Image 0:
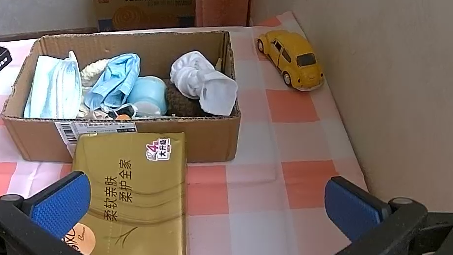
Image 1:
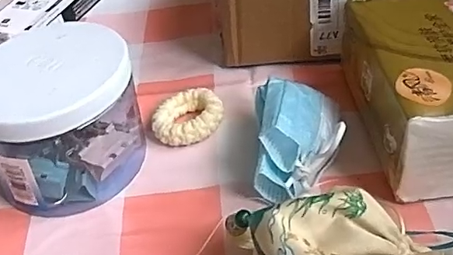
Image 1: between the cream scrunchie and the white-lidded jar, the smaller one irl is the cream scrunchie.
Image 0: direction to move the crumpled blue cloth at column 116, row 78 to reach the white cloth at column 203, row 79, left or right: right
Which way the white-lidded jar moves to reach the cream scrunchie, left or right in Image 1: right.
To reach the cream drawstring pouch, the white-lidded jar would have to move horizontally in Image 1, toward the right.
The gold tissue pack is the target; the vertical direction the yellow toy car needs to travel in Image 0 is down.
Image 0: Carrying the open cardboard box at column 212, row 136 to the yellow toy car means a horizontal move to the right in the frame.
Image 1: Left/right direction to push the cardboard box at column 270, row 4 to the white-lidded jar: left.
